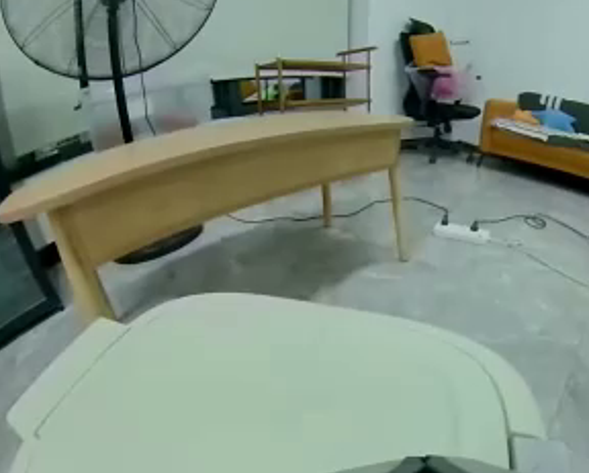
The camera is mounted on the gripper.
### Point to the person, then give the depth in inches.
not in this picture

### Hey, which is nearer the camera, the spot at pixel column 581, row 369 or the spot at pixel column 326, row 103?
spot at pixel column 581, row 369

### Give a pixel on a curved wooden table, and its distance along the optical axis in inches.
column 219, row 156, 22.6 inches

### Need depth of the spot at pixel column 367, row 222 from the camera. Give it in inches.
52.8

